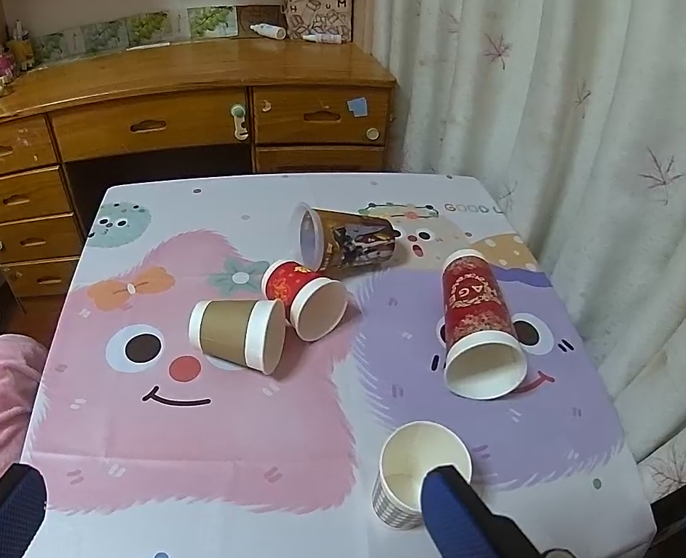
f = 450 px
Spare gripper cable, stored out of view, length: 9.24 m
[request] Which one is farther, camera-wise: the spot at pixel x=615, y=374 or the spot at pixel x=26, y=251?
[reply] The spot at pixel x=26, y=251
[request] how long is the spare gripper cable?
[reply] The spare gripper cable is 9.24 m long.
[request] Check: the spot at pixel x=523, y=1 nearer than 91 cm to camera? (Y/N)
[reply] Y
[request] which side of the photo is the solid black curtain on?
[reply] Right side, but it's whitish with a leaf pattern.
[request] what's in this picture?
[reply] Several cups, most lying on their sides, on a table with a cartoon-character tablecloth, with a wooden desk and a curtain behind.
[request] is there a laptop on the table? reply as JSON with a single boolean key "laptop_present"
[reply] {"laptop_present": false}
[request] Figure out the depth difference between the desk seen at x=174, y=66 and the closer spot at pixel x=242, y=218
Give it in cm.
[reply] About 44.5 cm
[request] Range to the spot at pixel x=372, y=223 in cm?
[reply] About 63.0 cm
